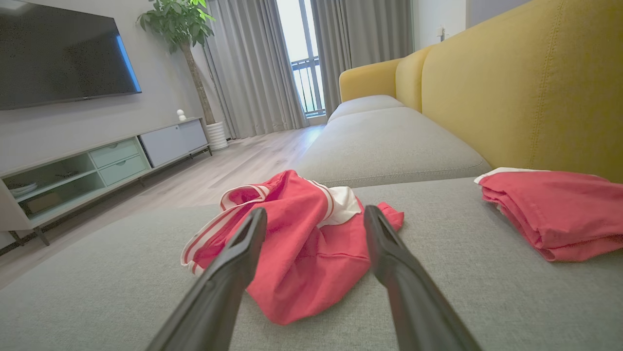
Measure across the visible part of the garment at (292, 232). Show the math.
Actual size: about 13.3 cm
Edges: (252, 297), (322, 185)
Size in the image = sqrt((322 - 252)^2 + (297 - 185)^2) = 132 px
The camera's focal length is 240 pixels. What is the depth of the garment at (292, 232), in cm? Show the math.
Distance from the camera = focal length * actual size / size in the image = 240 * 13.3 / 132 = 24.2 cm
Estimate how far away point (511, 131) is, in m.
0.531
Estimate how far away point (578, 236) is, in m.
0.209
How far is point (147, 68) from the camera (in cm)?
268.9
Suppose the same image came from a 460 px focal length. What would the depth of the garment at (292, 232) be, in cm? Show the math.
Distance from the camera = focal length * actual size / size in the image = 460 * 13.3 / 132 = 46.3 cm
